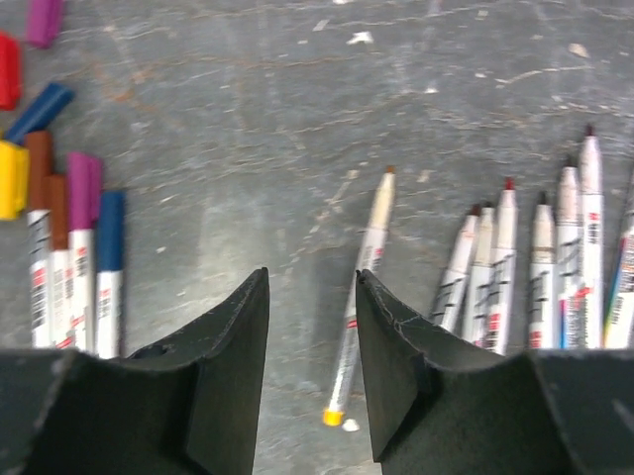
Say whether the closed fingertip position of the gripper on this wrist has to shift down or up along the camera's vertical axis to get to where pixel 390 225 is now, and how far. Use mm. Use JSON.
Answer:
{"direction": "up", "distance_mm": 24}

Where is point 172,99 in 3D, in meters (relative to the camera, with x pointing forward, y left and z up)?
(0.209, 0.078, 0.076)

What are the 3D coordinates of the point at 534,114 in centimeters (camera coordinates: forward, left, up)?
(19.6, -11.2, 6.4)

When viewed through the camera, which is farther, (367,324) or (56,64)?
(56,64)

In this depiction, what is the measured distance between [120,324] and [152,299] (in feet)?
0.074

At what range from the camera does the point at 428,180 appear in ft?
0.653

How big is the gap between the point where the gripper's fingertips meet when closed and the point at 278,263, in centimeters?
5.7

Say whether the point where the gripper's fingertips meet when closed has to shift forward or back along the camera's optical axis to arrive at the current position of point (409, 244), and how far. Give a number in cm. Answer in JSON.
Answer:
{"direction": "forward", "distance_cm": 5.0}

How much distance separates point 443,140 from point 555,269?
84mm

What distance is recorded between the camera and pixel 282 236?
0.203 meters

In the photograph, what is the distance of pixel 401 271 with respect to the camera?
19.9cm

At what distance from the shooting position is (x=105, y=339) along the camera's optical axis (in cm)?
20.4

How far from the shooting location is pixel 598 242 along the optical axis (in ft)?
0.607

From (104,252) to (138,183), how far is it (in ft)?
0.134

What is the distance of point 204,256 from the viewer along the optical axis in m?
0.206

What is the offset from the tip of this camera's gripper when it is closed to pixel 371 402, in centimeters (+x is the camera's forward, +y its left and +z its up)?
(-4.2, -1.7, -2.9)

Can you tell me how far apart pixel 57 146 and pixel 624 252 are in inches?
11.78

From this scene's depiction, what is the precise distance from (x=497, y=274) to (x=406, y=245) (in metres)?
0.046

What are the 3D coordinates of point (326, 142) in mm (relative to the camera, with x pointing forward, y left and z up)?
(203, -5, 51)

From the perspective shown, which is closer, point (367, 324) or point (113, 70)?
point (367, 324)

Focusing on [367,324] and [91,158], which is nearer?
[367,324]

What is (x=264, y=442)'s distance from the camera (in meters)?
0.202

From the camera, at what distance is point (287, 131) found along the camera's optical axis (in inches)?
8.05

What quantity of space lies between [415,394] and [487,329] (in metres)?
0.143

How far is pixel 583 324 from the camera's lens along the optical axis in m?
0.185
